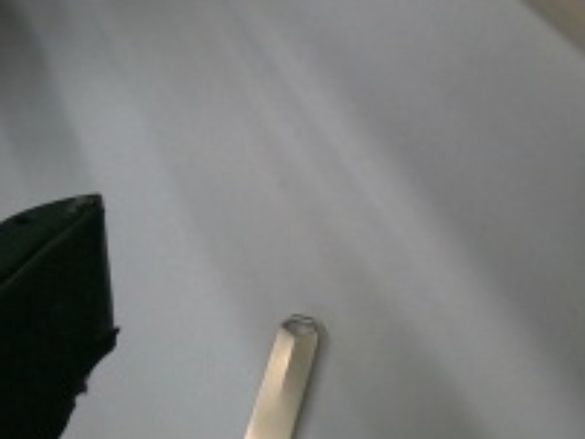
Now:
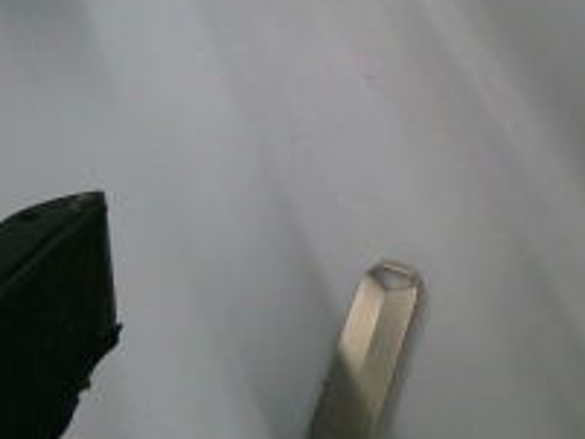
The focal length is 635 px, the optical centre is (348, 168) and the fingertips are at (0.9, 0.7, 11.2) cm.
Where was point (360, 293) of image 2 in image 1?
[277, 340]
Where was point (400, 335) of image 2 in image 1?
[307, 369]
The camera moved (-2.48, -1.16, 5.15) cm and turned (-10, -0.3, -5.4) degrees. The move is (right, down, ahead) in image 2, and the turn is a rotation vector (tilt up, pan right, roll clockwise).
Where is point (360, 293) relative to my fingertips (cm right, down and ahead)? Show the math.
Same point in image 1: (277, 340)
Lens distortion: small
Without the rotation = (277, 340) rotated by (10, 0.3, 5.4) degrees = (272, 218)
Parallax in x = 272 - 360 = -88 px
Pixels from centre = 272 - 348 = -76 px
Depth = (focal length * move right - pixels from centre * move ahead) / parallax = (635 * (-2.48) - (-76) * 5.15) / (-88) = (-1574.8 - (-391.4)) / (-88) = -1183.4 / (-88) = 13.4 cm
Right of the camera = (x - centre x) * depth / focal length = (360 - 348) * 13.4 / 635 = 0.3 cm
Down from the camera = (y - centre y) * depth / focal length = (293 - 168) * 13.4 / 635 = 2.6 cm
From the fingertips = (right, down, depth) - fingertips = (0.3, 2.6, 13.4) - (0.9, 0.7, 11.2) = (-0.6, 1.9, 2.2) cm
Between the fingers? no
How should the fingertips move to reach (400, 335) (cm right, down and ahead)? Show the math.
Same point in image 1: (307, 369)
Lens distortion: small
Without the rotation = (307, 369) rotated by (10, 0.3, 5.4) degrees = (299, 248)
Parallax in x = 299 - 400 = -101 px
Pixels from centre = 299 - 348 = -49 px
Depth = (focal length * move right - pixels from centre * move ahead) / parallax = (635 * (-2.48) - (-49) * 5.15) / (-101) = (-1574.8 - (-252.35)) / (-101) = -1322.45 / (-101) = 13.1 cm
Right of the camera = (x - centre x) * depth / focal length = (400 - 348) * 13.1 / 635 = 1.1 cm
Down from the camera = (y - centre y) * depth / focal length = (335 - 168) * 13.1 / 635 = 3.4 cm
From the fingertips = (right, down, depth) - fingertips = (1.1, 3.4, 13.1) - (0.9, 0.7, 11.2) = (0.2, 2.7, 1.9) cm
Between the fingers? no
